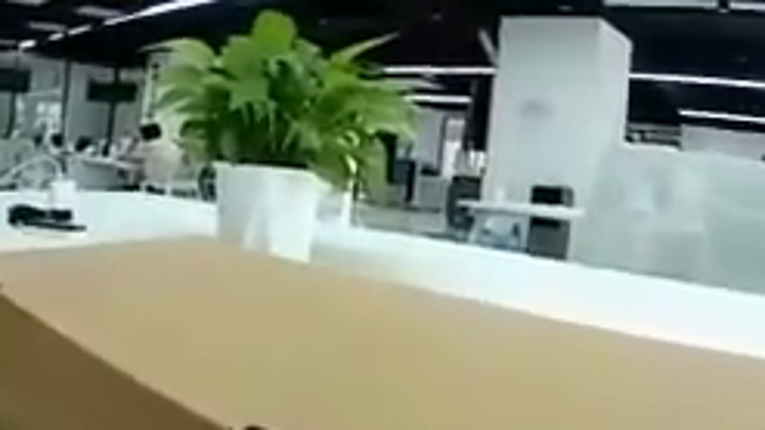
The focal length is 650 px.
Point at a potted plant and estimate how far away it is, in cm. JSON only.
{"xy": [289, 116], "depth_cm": 80.7}
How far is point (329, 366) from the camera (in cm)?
14.4
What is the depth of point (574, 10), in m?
5.31
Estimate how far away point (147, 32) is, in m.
5.28
